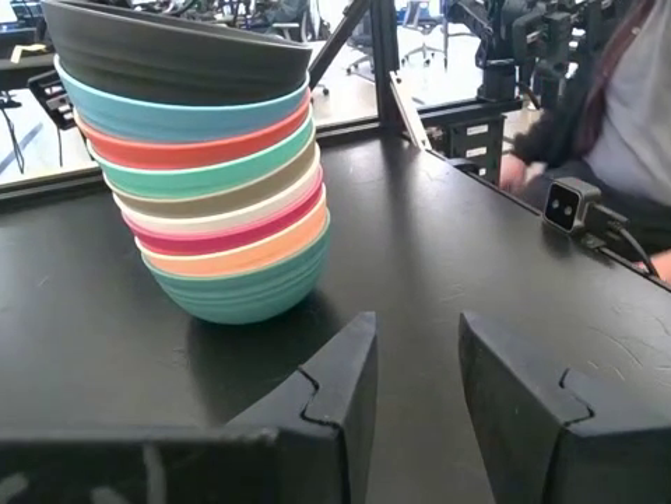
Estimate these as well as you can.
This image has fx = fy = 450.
> Report the depth value at the spot at pixel (58,30).
Somewhere near 25.1 cm.
> Say whether the spot at pixel (564,261) is located less than 19 cm from the camera that shot this.
No.
> How far do you reckon the spot at pixel (522,233) is from the spot at pixel (473,248)?
Close to 6.1 cm.
> What's the depth to the spot at pixel (382,437)?
I'd estimate 27.3 cm.
> Distance from camera to the spot at pixel (336,44): does it exceed 100 cm?
No.
> Of the spot at pixel (522,233) and the spot at pixel (120,172), which is a longer way from the camera?
Probably the spot at pixel (522,233).
